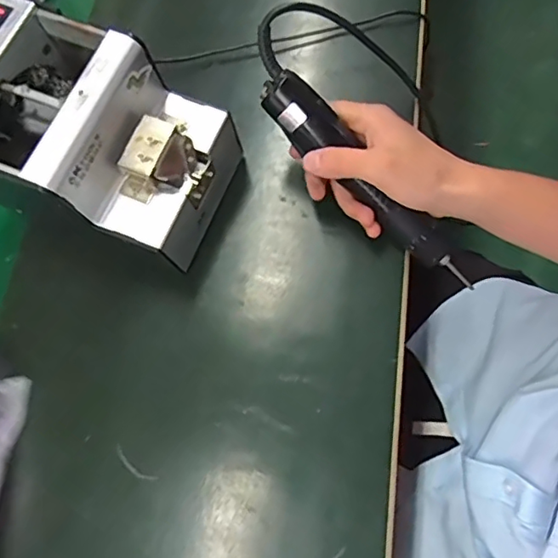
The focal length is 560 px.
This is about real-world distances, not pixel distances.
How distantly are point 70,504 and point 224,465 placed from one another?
11.6 centimetres

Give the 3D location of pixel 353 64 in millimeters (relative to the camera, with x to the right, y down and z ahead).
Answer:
(74, -212, 531)

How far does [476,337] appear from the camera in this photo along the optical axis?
1.869 ft

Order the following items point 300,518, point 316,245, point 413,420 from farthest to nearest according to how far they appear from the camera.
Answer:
1. point 413,420
2. point 316,245
3. point 300,518

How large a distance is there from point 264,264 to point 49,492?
0.237 meters

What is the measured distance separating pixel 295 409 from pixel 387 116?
0.247m

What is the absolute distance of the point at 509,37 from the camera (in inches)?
52.22

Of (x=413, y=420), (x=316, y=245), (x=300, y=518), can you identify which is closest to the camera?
(x=300, y=518)

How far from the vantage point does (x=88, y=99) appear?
38.8 centimetres

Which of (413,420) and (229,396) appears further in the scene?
(413,420)

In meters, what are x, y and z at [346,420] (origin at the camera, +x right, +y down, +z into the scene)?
(0.055, 0.111, 0.454)

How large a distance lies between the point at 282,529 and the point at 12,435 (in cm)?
22.0

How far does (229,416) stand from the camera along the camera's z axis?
1.538ft

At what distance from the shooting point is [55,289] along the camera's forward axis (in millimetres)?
500

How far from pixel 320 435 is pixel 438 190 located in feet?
0.703

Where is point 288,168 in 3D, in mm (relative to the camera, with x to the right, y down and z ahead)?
(10, -102, 513)

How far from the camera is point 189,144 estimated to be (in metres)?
0.433

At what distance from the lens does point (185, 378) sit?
1.570 feet

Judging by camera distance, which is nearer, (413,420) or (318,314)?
(318,314)

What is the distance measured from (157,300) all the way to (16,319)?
114 millimetres

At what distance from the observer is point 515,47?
52.59 inches

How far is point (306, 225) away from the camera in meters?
0.502

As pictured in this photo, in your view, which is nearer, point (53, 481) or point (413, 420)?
point (53, 481)
